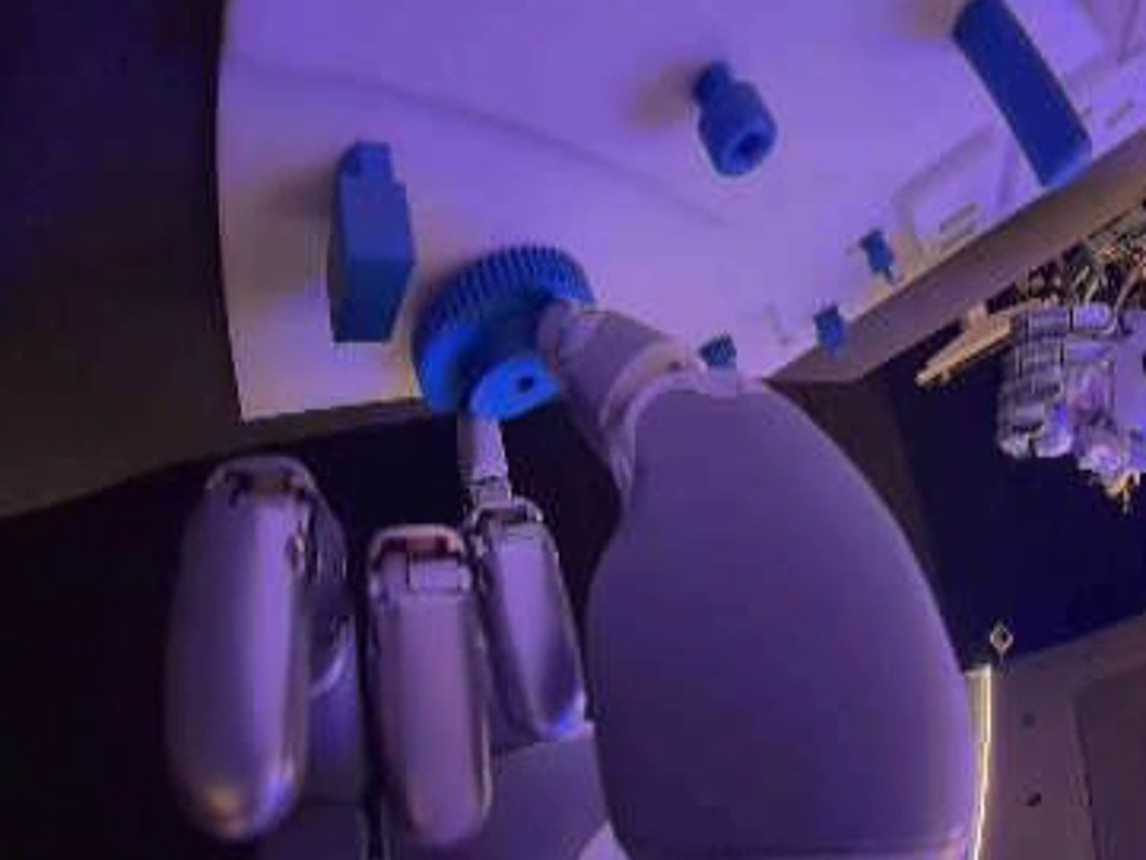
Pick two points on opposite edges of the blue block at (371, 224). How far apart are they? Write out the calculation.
True span ≈ 3.1 cm
Endpoints: (371, 144), (371, 344)
Span in pixels = 344 - 144 = 200 px
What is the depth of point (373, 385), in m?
0.137
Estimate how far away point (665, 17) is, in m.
0.052
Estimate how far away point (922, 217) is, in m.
0.150
